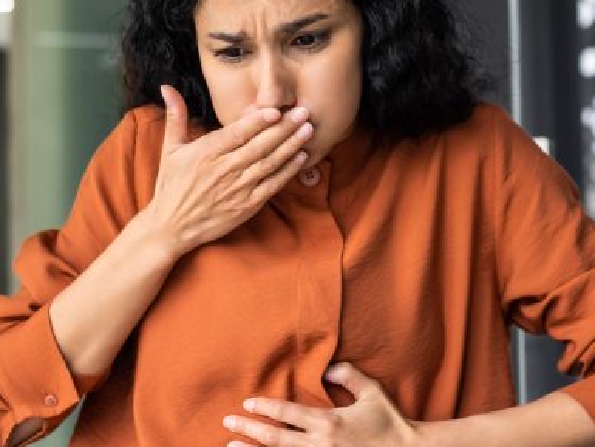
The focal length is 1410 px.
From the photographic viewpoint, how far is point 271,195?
1.21m

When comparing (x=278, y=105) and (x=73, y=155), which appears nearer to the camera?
(x=278, y=105)

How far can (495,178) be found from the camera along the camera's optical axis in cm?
131

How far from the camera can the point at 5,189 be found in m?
7.90

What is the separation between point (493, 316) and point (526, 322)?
37mm

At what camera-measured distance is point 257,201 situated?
1199 millimetres

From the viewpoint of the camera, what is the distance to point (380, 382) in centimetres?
123

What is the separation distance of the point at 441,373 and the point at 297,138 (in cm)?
26

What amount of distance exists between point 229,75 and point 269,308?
204 mm

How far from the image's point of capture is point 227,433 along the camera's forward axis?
1207mm

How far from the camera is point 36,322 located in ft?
3.87

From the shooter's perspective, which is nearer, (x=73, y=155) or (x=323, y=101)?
(x=323, y=101)

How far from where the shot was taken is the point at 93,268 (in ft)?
3.85

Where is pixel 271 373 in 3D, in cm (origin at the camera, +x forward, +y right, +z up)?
(121, -2, -13)

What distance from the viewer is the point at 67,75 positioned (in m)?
3.67

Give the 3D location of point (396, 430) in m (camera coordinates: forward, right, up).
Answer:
(1.14, 0.08, -0.17)

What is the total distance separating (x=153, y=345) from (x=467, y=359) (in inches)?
11.3

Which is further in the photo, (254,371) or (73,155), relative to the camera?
(73,155)

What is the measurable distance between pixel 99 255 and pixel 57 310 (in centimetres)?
9

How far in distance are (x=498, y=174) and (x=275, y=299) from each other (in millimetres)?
253

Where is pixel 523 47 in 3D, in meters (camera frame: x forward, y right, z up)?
(3.39, 0.54, 0.42)
